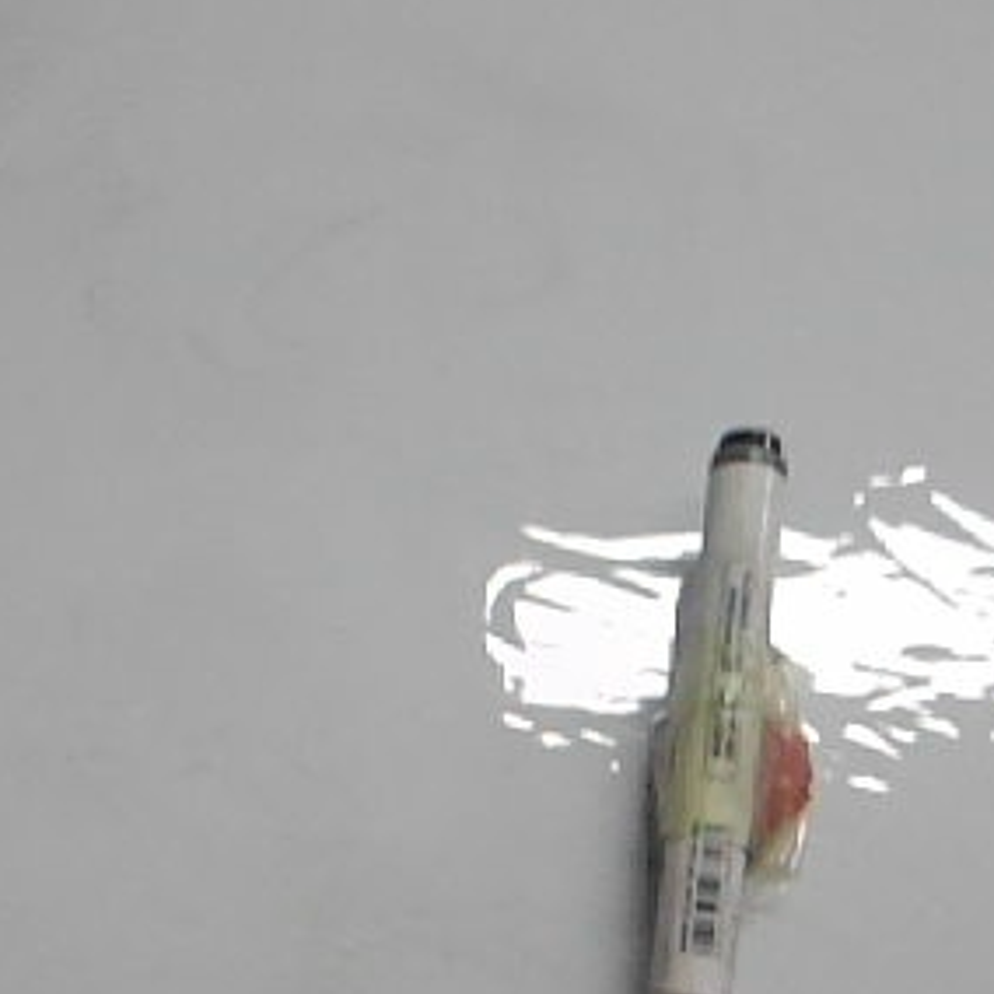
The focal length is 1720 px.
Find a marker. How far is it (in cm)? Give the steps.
Location: (705, 761)
Endpoints: (653, 787), (758, 798)
Span in the image = √((758 − 653)² + (798 − 787)²) = 106 px
Actual span ≈ 1.9 cm
Depth = focal length × actual span / span in the image = 1720 × 1.9 / 106 = 30.8 cm
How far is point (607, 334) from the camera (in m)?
0.38
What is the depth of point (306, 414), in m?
0.37
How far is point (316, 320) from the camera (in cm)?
38.1
